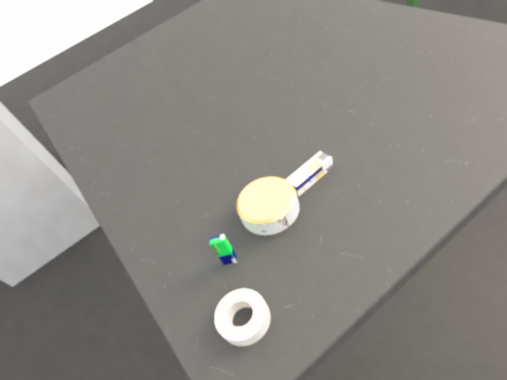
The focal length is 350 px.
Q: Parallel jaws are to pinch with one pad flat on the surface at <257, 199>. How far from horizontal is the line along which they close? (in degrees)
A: 90
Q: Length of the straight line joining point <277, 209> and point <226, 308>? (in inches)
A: 6
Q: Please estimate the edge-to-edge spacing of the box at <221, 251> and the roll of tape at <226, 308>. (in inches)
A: 2
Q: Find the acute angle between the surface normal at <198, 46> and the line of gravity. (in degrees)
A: 0
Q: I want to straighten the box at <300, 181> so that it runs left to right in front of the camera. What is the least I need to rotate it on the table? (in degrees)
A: 39
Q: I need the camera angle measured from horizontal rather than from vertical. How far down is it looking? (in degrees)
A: 45
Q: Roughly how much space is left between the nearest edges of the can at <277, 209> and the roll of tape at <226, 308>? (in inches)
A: 3
